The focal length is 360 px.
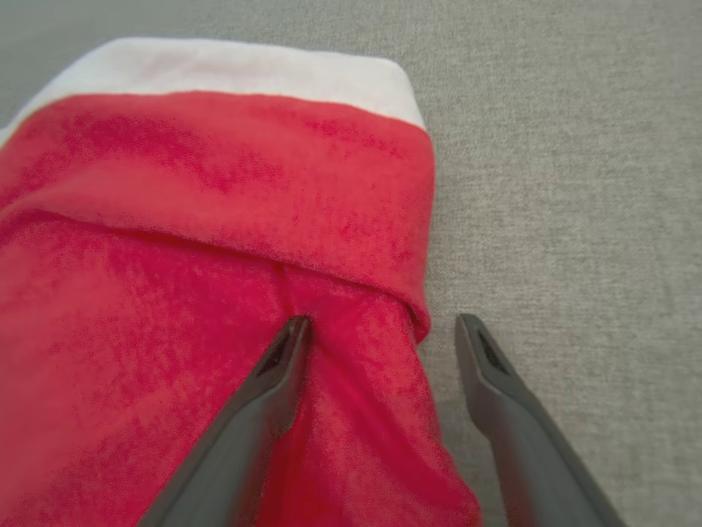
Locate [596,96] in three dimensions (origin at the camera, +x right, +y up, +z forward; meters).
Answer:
(0.085, 0.058, 0.123)

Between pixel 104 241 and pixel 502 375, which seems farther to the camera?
pixel 104 241

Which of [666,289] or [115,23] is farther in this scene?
[115,23]

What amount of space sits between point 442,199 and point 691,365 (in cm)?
8.1

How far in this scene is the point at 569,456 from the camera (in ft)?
0.190

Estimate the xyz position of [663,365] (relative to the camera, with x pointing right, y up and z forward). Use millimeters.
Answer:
(78, -25, 82)

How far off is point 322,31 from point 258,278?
13.7 centimetres

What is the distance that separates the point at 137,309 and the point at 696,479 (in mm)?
145

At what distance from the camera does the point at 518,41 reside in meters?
0.145

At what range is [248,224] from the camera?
9.7 cm

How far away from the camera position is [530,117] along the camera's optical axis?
0.125 meters

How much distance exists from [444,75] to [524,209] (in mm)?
69

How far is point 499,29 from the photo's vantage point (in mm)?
151

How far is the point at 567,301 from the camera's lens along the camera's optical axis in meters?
0.094

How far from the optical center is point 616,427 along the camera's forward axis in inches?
3.10

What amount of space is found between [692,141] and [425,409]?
0.119 metres

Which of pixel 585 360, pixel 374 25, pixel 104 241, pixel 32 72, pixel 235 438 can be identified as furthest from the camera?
pixel 32 72

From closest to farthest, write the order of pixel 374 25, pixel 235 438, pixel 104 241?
1. pixel 235 438
2. pixel 104 241
3. pixel 374 25

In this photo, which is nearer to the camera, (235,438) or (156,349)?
(235,438)

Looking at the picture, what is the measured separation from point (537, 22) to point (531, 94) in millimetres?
44

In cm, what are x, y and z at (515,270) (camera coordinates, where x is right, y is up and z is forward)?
(4.8, -0.2, 10.2)

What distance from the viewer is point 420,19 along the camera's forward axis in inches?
6.56

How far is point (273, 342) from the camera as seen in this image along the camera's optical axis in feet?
0.298
